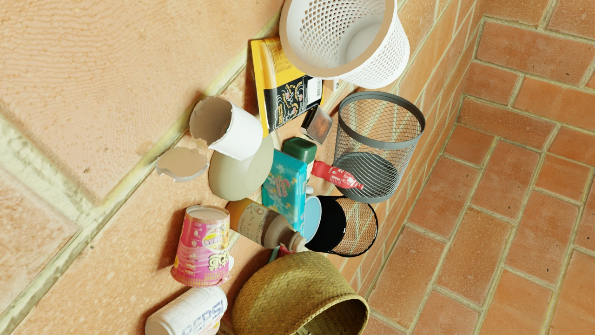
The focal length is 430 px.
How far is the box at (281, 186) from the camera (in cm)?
89.7
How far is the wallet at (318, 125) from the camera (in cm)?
99.8
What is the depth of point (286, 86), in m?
0.759
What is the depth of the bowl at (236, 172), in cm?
75.4
